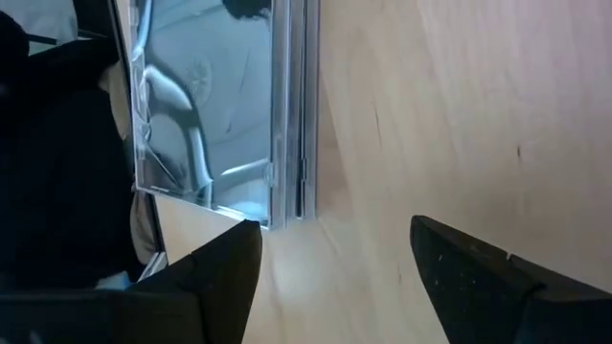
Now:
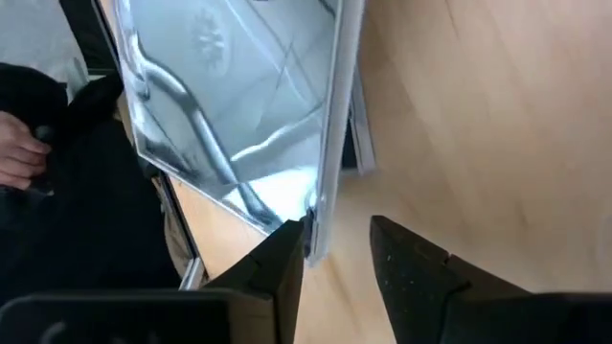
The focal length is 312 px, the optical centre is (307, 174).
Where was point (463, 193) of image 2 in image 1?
[367, 254]
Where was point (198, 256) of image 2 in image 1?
[164, 251]
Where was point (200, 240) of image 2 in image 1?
[168, 241]
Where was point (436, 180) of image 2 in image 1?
[352, 241]
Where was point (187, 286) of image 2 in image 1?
[148, 279]
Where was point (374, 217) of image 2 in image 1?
on the gripper
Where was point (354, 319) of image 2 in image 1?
[282, 330]
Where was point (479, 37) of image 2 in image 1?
[391, 157]
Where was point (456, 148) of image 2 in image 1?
[368, 223]
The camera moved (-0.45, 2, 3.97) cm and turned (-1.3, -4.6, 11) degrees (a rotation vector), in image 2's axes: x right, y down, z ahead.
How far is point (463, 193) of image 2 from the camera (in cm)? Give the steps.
Same point in image 1: (367, 254)
Lens distortion: small
With the camera's turn undone = (367, 254) rotated by (1.3, 4.6, -11) degrees = (407, 233)
Disparity in x = 407 - 463 = -56 px
Pixels from centre = 407 - 307 = 100 px
Depth = (focal length * move right - pixels from centre * move ahead) / disparity = (312 * (-0.45) - 100 * 3.97) / (-56) = (-140.4 - 397) / (-56) = -537.4 / (-56) = 9.6 cm
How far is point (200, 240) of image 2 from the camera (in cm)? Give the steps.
Same point in image 1: (168, 241)
Lens distortion: small
With the camera's turn undone = (168, 241) rotated by (1.3, 4.6, -11) degrees = (211, 254)
Disparity in y = 254 - 240 = 14 px
Pixels from centre = 254 - 174 = 80 px
Depth = (focal length * move down - pixels from centre * move ahead) / disparity = (312 * 2 - 80 * 3.97) / 14 = (624 - 317.6) / 14 = 306.4 / 14 = 21.9 cm
